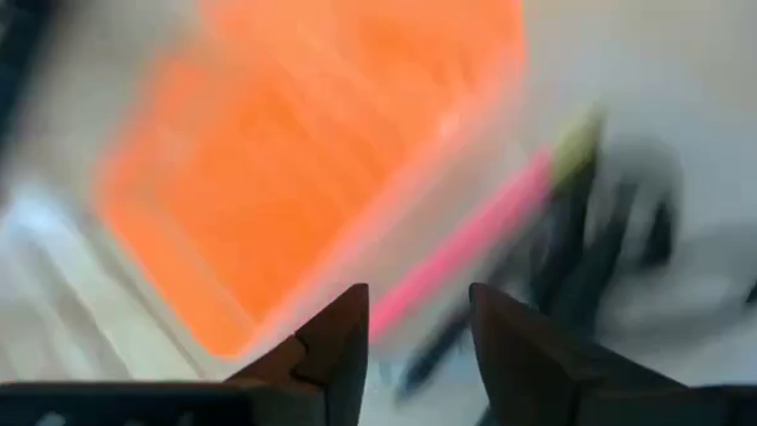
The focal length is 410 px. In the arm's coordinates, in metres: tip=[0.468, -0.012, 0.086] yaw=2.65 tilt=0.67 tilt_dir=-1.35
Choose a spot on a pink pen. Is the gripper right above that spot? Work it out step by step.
Pink pen: pixel (459, 252)
Spot straight below the gripper: (489, 291)
Error right in the picture ~ -0.014 m
Error up in the picture ~ 0.018 m
Picture right, in the arm's axes = (cos(yaw), sin(yaw)) = (cos(2.65), sin(2.65)) = (-0.882, 0.472)
Picture up, in the arm's axes = (-sin(yaw), cos(yaw)) = (-0.472, -0.882)
Move = error right * picture right + error up * picture up = -0.014 * (-0.882, 0.472) + 0.018 * (-0.472, -0.882) = (0.004, -0.022) m
Goal = tip + move = (0.468, -0.012) + (0.004, -0.022) = (0.472, -0.034) m
Distance to move = sqrt(0.004**2 + (-0.022)**2) = 0.022 m
Lined up (within 0.02 m)? 0.022 >= 0.02, so no
